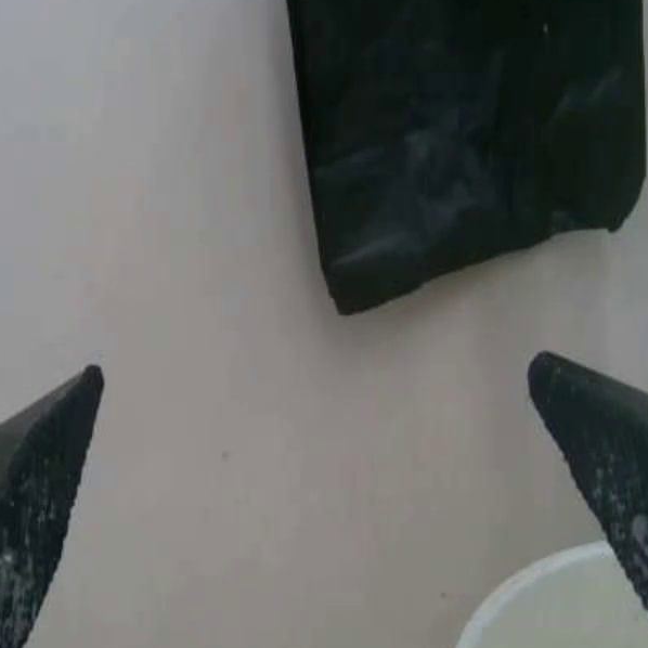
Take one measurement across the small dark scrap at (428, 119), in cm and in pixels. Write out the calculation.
Actual size ≈ 28.9 cm
Edge pixels: (302, 123), (643, 114)
Apparent size = √((643 - 302)² + (123 - 114)²) = 341 px
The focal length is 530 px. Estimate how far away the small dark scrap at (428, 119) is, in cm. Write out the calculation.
Depth = focal length · actual size / apparent size = 530 · 28.9 / 341 = 44.9 cm
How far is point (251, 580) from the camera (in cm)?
52.8
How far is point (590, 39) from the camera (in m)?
0.436
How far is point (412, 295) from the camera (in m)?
0.498
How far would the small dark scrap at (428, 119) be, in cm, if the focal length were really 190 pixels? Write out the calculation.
Depth = focal length · actual size / apparent size = 190 · 28.9 / 341 = 16.1 cm
